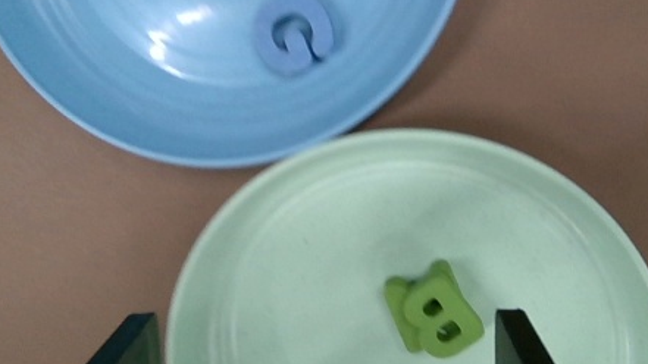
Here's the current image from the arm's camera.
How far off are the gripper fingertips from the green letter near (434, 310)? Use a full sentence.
The green letter near (434, 310) sits 7.6 cm from the gripper's fingertips.
